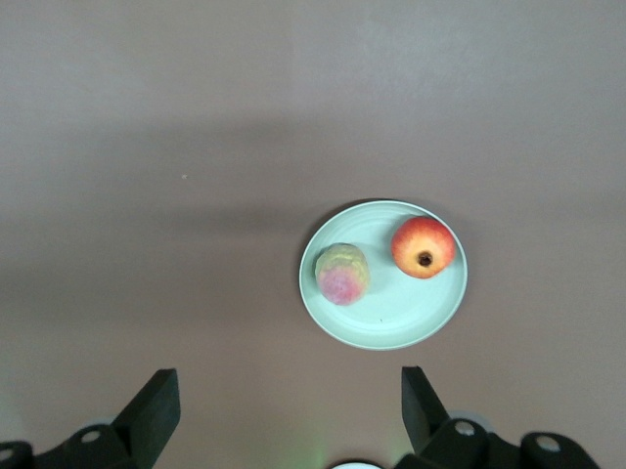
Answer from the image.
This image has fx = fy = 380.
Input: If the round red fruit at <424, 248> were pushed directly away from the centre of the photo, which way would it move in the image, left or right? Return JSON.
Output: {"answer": "right"}
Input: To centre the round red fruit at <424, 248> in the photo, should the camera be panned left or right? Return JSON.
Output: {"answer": "right"}
